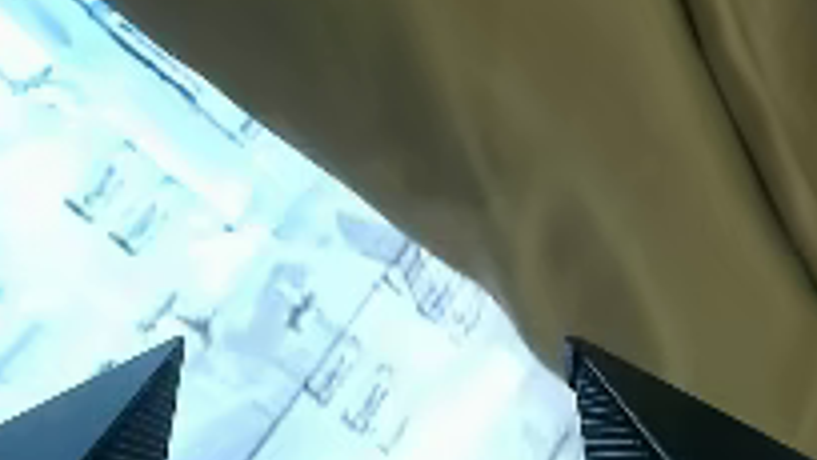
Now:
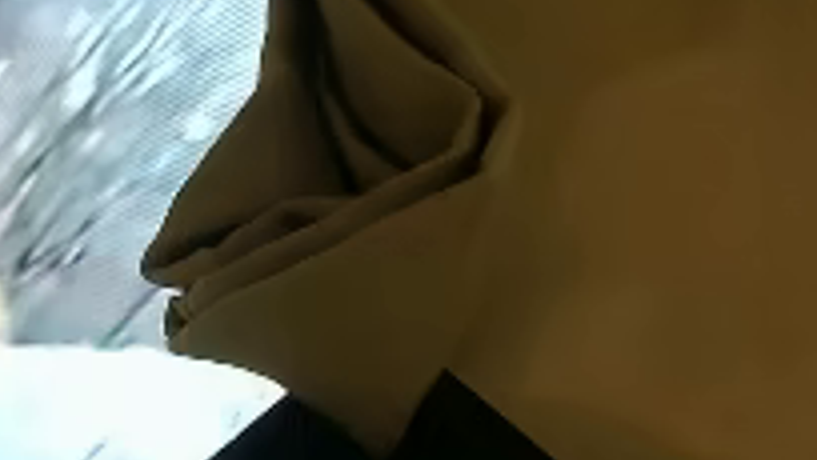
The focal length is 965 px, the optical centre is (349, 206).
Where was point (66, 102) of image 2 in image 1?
out of view
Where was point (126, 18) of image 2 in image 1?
out of view
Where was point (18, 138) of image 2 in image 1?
out of view
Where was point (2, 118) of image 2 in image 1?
out of view
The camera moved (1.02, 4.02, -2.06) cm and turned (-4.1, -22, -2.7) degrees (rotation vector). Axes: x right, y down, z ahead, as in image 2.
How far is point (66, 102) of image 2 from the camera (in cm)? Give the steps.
Same point in image 1: out of view, so can't triangulate
Estimated depth ≈ 24.0 cm
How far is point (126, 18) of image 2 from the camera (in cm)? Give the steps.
Same point in image 1: out of view, so can't triangulate
Estimated depth ≈ 23.6 cm
